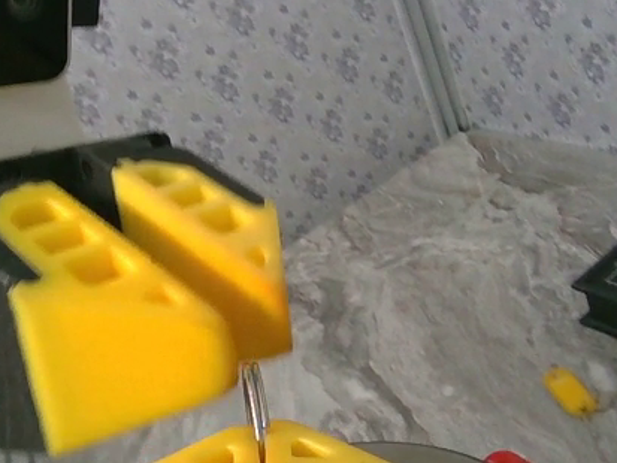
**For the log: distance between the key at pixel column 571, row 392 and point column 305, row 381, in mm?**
Looks like 236 mm.

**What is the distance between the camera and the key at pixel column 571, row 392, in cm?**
The depth is 45.2 cm.

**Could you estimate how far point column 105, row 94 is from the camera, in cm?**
Around 69.6 cm.

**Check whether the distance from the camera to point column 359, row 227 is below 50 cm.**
No.

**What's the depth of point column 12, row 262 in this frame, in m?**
Looks like 0.101 m.

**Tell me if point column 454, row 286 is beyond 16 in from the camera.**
Yes.

